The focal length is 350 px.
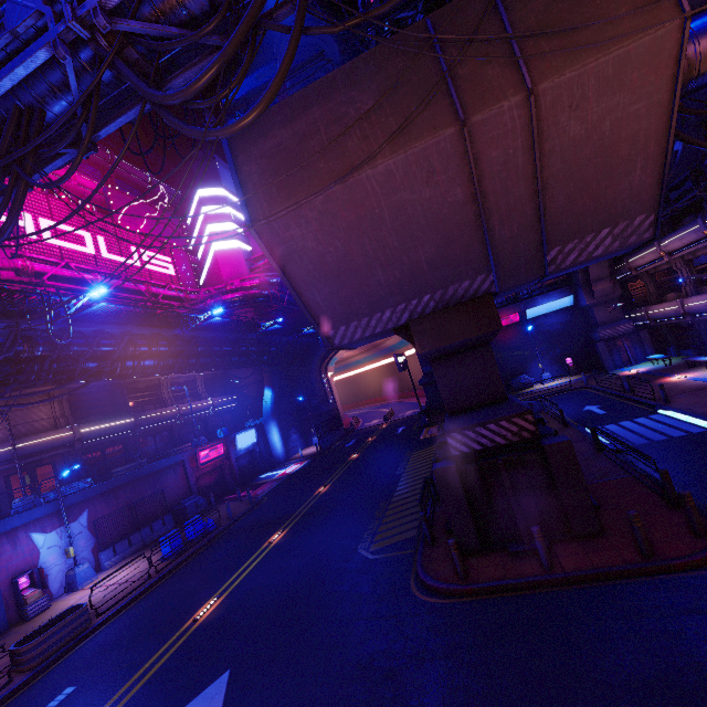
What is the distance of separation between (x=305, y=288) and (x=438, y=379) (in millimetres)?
5274

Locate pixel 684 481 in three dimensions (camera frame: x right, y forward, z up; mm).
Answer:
(10749, 11484, -4145)

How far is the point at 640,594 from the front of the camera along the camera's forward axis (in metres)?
7.68

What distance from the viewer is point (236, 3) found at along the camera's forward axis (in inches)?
288

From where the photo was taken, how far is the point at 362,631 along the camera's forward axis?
30.1 feet

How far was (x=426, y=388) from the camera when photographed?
1553 inches

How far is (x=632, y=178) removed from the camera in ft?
28.7

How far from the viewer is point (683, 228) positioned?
23.2 m

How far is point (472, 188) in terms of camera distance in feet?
29.2

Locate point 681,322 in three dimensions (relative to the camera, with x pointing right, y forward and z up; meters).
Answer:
(26.25, 28.33, 2.52)

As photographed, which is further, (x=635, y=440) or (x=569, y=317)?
(x=569, y=317)

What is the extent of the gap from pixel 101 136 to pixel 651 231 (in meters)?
14.9

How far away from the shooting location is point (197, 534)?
66.9 feet

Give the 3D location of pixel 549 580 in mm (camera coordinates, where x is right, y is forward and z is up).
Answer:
(4836, 8719, -5599)

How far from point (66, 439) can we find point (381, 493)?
75.3ft

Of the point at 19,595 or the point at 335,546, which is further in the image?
the point at 19,595

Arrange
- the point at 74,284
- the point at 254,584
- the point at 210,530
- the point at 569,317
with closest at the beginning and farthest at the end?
1. the point at 254,584
2. the point at 210,530
3. the point at 74,284
4. the point at 569,317

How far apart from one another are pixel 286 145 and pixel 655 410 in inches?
855

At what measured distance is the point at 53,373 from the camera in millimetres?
16812

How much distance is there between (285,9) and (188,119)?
59.8m

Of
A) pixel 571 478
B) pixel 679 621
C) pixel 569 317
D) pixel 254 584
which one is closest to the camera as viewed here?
pixel 679 621

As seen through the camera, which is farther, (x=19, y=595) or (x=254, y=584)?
(x=19, y=595)

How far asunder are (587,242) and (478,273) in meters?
2.96
